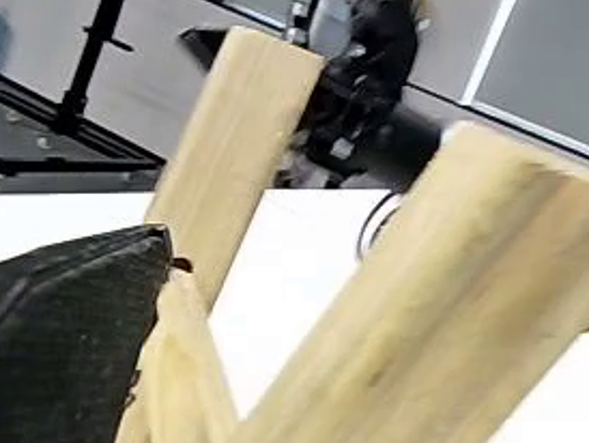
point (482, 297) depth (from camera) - 4.5 in
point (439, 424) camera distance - 5.0 in
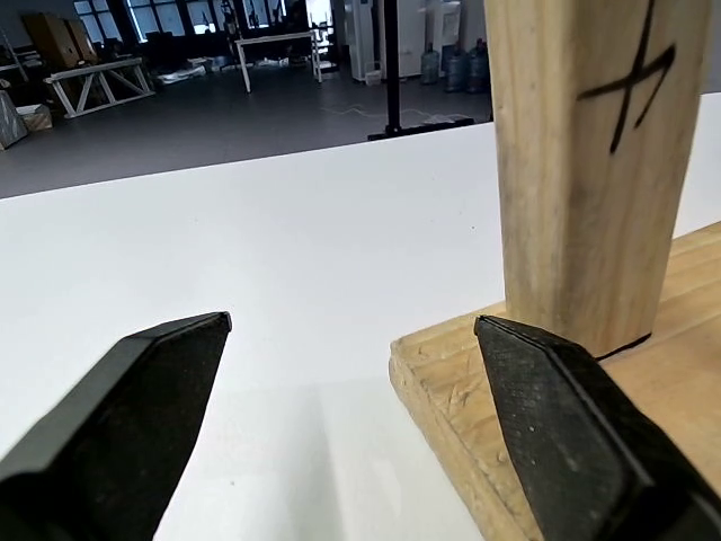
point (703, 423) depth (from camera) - 3.9 in
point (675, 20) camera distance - 2.6 in
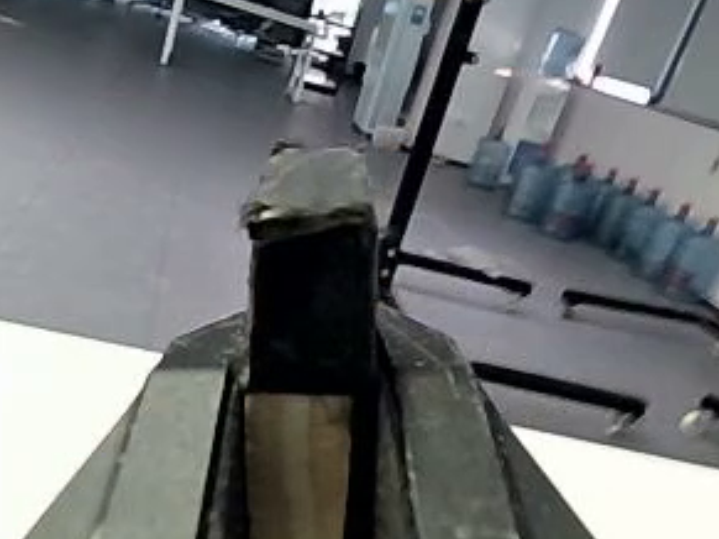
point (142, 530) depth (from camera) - 2.4 in
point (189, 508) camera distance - 2.4 in
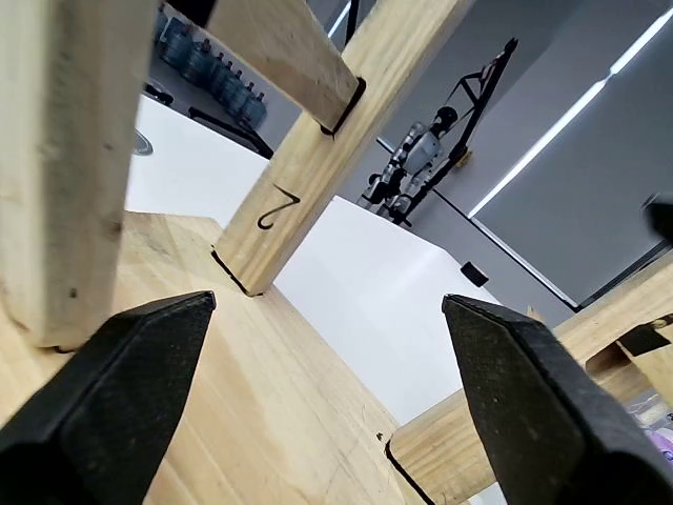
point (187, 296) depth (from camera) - 3.4 in
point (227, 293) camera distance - 7.8 in
